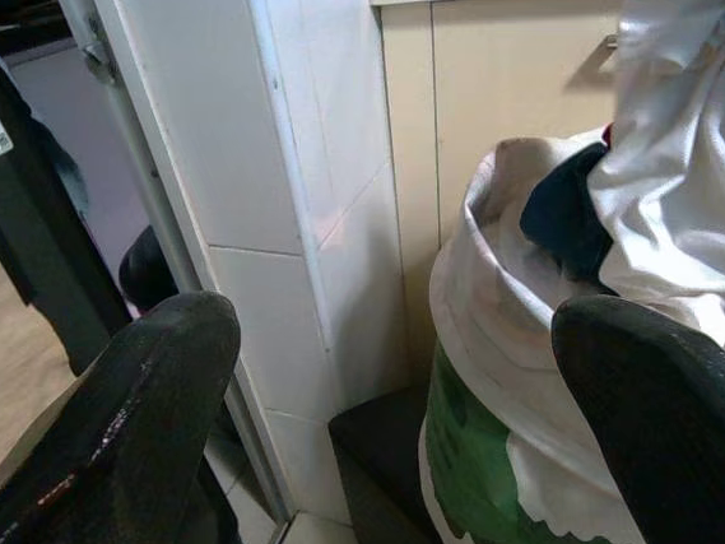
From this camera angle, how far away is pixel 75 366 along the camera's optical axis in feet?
1.626

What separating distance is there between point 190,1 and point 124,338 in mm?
420

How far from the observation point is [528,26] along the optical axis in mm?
536

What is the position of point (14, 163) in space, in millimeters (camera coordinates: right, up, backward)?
(-300, 93, -439)

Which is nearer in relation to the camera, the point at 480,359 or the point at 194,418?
the point at 194,418

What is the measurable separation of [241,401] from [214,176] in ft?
1.259

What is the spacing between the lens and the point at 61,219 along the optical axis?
48.9cm

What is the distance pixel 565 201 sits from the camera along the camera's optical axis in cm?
38.7

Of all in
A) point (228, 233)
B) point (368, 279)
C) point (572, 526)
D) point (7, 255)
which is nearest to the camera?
point (572, 526)

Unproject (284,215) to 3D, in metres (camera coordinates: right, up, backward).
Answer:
(-0.077, 0.055, -0.510)

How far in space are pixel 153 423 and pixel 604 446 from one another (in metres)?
0.072

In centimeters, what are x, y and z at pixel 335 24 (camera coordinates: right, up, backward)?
(-2.7, 24.5, -50.8)

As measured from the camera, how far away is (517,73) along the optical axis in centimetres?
56.9

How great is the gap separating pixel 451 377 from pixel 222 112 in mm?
305

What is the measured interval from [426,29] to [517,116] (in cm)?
14.3

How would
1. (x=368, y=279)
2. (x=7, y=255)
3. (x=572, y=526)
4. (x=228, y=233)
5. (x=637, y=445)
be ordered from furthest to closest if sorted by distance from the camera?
1. (x=368, y=279)
2. (x=228, y=233)
3. (x=7, y=255)
4. (x=572, y=526)
5. (x=637, y=445)

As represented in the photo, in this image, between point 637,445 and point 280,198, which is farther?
point 280,198

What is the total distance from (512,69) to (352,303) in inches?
12.91

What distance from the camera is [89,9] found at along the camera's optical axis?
1.423 feet

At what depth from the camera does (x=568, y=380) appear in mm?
99

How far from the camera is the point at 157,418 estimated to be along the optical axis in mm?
69

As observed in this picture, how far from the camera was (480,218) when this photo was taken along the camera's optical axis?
16.74 inches

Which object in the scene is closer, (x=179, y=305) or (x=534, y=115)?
(x=179, y=305)
